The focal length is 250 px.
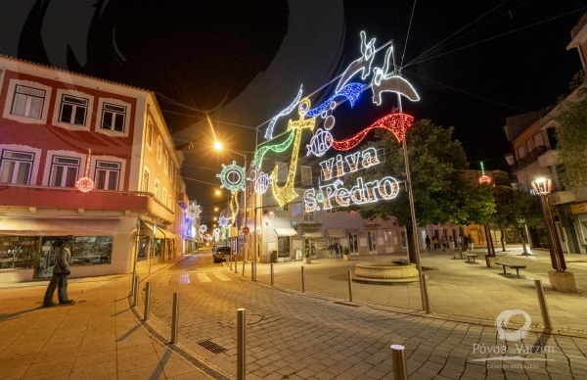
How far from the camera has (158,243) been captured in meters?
26.7

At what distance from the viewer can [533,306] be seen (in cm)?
705

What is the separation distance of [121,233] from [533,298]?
20.6 meters

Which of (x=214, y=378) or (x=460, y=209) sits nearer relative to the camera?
(x=214, y=378)

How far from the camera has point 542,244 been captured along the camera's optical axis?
2683 cm

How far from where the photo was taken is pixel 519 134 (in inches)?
1070

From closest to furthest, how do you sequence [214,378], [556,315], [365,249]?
1. [214,378]
2. [556,315]
3. [365,249]

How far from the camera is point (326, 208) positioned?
15492mm

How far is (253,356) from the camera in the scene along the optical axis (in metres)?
4.45

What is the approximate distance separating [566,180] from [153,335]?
51.5ft

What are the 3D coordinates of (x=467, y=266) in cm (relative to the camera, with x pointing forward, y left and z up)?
(1600, -1121, -496)

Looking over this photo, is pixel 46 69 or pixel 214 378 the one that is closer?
pixel 214 378

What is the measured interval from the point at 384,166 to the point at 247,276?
412 inches

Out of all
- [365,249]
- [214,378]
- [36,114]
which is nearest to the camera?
[214,378]

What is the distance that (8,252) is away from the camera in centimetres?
1368

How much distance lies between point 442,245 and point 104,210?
3872 centimetres

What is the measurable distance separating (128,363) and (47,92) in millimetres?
19566

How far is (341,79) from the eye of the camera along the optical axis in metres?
11.2

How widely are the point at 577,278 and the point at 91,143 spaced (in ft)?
89.6

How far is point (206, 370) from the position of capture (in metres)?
3.90

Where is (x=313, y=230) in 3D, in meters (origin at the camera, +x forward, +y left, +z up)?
(27.38, -2.22, -4.49)

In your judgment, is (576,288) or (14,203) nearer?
(576,288)

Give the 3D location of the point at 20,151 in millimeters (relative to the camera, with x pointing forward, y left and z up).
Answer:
(14688, 16207, 2290)
